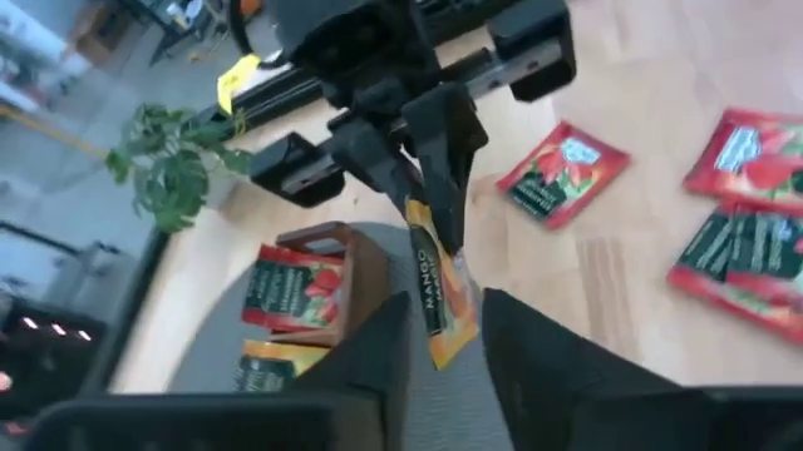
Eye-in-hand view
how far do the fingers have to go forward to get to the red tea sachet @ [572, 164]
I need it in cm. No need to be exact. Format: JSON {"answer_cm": 20}
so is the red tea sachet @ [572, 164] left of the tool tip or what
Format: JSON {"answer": false}
